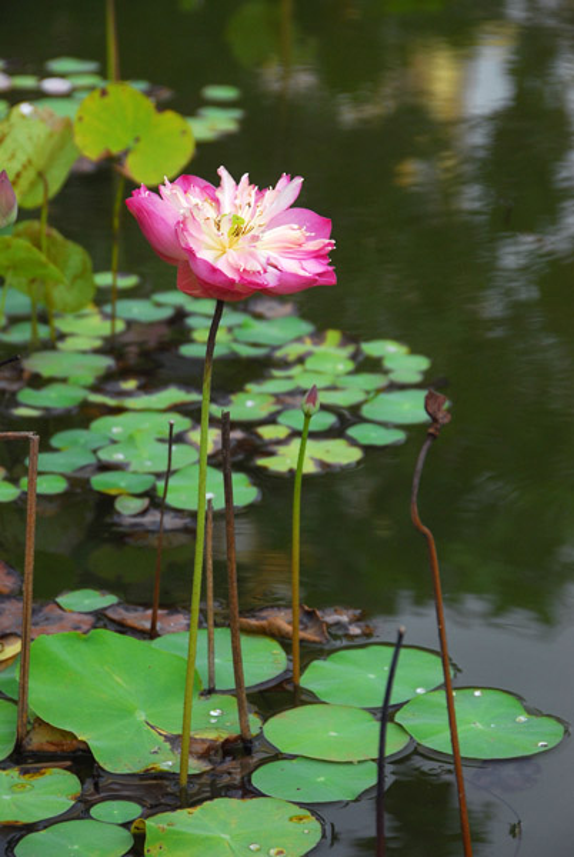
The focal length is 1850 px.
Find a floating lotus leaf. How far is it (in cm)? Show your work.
Location: (109, 696)
Edges: (32, 644), (196, 766)
Apparent size = sqrt((196 - 32)**2 + (766 - 644)**2) = 204 px
Real size ~ 20.4 cm
Depth = focal length * real size / apparent size = 1850 * 20.4 / 204 = 185.0 cm
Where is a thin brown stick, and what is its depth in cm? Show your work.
Location: (233, 583)
Edges: (224, 412), (247, 752)
Apparent size = sqrt((247 - 224)**2 + (752 - 412)**2) = 341 px
Real size ~ 33.1 cm
Depth = focal length * real size / apparent size = 1850 * 33.1 / 341 = 179.6 cm
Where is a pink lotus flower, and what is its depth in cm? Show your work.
Location: (236, 236)
Edges: (127, 206), (327, 257)
Apparent size = sqrt((327 - 127)**2 + (257 - 206)**2) = 206 px
Real size ~ 18.2 cm
Depth = focal length * real size / apparent size = 1850 * 18.2 / 206 = 163.4 cm
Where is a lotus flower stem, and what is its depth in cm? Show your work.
Location: (197, 544)
Edges: (184, 789), (219, 300)
Apparent size = sqrt((219 - 184)**2 + (789 - 300)**2) = 490 px
Real size ~ 46.3 cm
Depth = focal length * real size / apparent size = 1850 * 46.3 / 490 = 174.8 cm
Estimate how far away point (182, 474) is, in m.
2.44
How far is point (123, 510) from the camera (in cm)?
236.4
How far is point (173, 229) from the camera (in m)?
1.62
